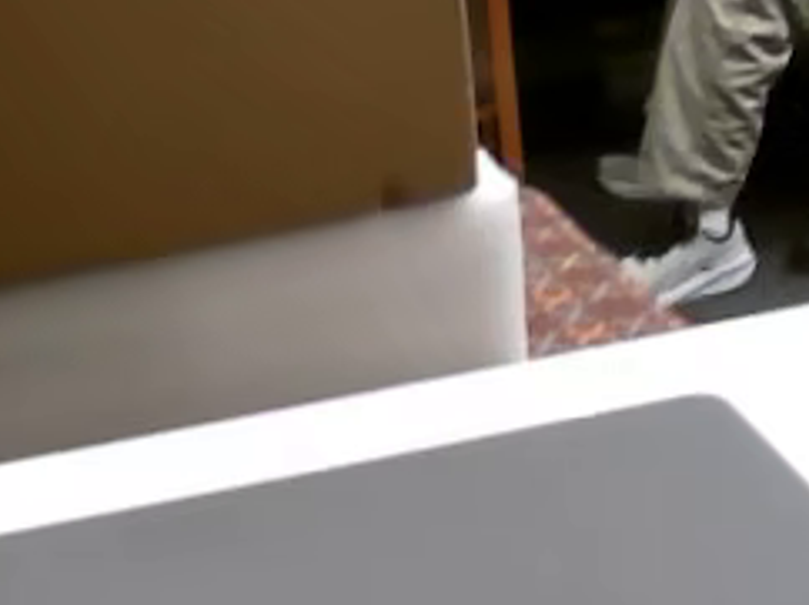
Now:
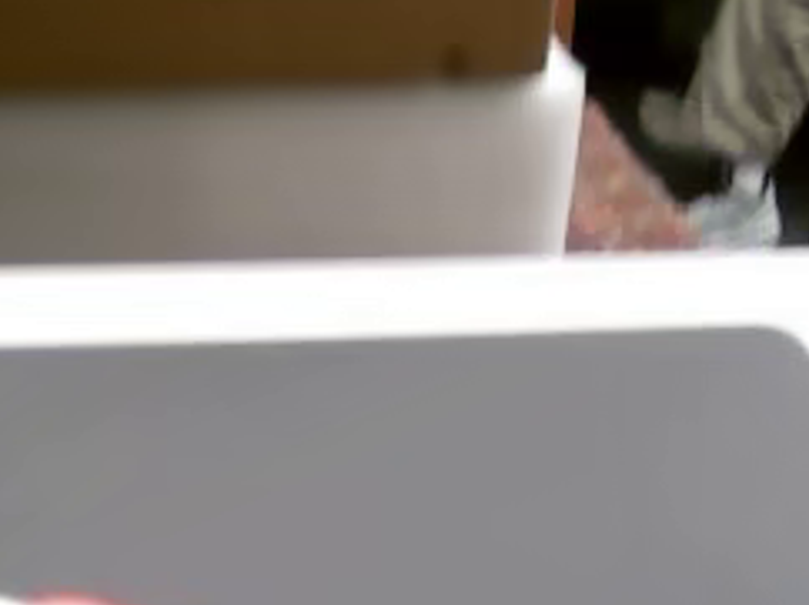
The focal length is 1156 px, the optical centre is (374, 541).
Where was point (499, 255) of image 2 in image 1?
[454, 369]
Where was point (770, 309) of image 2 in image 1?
[699, 380]
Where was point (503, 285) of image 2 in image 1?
[451, 399]
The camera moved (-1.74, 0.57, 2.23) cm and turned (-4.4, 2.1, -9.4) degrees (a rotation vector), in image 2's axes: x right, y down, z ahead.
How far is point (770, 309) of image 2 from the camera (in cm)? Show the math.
Match in image 1: (699, 380)
Lens distortion: small
With the camera's turn undone = (699, 380) rotated by (4.4, -2.1, 9.4) degrees = (687, 343)
Shift in x = 687 - 770 = -83 px
Pixels from centre = 687 - 374 = 313 px
Depth = (focal length · move right - pixels from centre · move ahead) / shift = (1156 · (-1.74) - 313 · 2.23) / (-83) = (-2011.44 - 697.99) / (-83) = -2709.43 / (-83) = 32.6 cm
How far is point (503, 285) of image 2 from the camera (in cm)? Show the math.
Match in image 1: (451, 399)
Lens distortion: small
With the camera's turn undone = (451, 399) rotated by (4.4, -2.1, 9.4) degrees = (439, 320)
Shift in x = 439 - 503 = -64 px
Pixels from centre = 439 - 374 = 65 px
Depth = (focal length · move right - pixels from centre · move ahead) / shift = (1156 · (-1.74) - 65 · 2.23) / (-64) = (-2011.44 - 144.95) / (-64) = -2156.39 / (-64) = 33.7 cm
